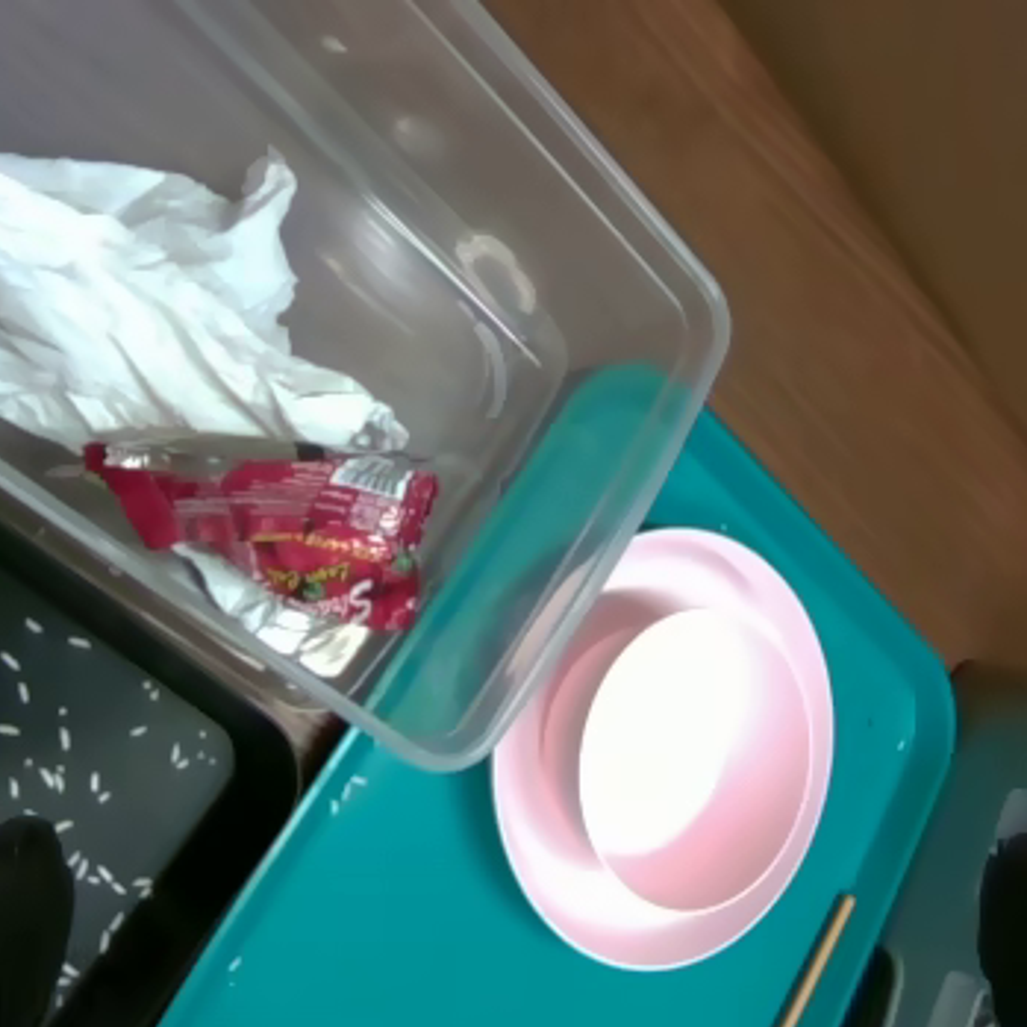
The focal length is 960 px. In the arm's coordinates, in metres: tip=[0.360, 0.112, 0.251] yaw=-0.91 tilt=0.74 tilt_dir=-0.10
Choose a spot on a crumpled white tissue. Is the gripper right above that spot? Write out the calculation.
Crumpled white tissue: pixel (116, 281)
Where the gripper would land: (114, 668)
Gap right in the image ≈ -0.009 m
Gap up in the image ≈ 0.115 m
Image right, in the arm's axes = (cos(yaw), sin(yaw)) = (cos(-0.91), sin(-0.91)) = (0.614, -0.790)
Image up, in the arm's axes = (-sin(yaw), cos(yaw)) = (0.790, 0.614)
Move = gap right · image right + gap up · image up = -0.009 · (0.614, -0.790) + 0.115 · (0.790, 0.614) = (0.085, 0.078) m
Goal = tip + move = (0.360, 0.112) + (0.085, 0.078) = (0.445, 0.190) m
Length of the move = √(0.085² + 0.078²) = 0.115 m
Lined up (within 0.02 m)? 0.115 ≥ 0.02, so no
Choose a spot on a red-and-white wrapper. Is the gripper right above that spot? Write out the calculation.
Red-and-white wrapper: pixel (269, 531)
Where the gripper would land: (114, 668)
Gap right in the image ≈ 0.037 m
Gap up in the image ≈ 0.045 m
Image right, in the arm's axes = (cos(yaw), sin(yaw)) = (cos(-0.91), sin(-0.91)) = (0.614, -0.790)
Image up, in the arm's axes = (-sin(yaw), cos(yaw)) = (0.790, 0.614)
Move = gap right · image right + gap up · image up = 0.037 · (0.614, -0.790) + 0.045 · (0.790, 0.614) = (0.058, -0.002) m
Goal = tip + move = (0.360, 0.112) + (0.058, -0.002) = (0.418, 0.110) m
Length of the move = √(0.058² + (-0.002)²) = 0.058 m
Lined up (within 0.02 m)? 0.058 ≥ 0.02, so no
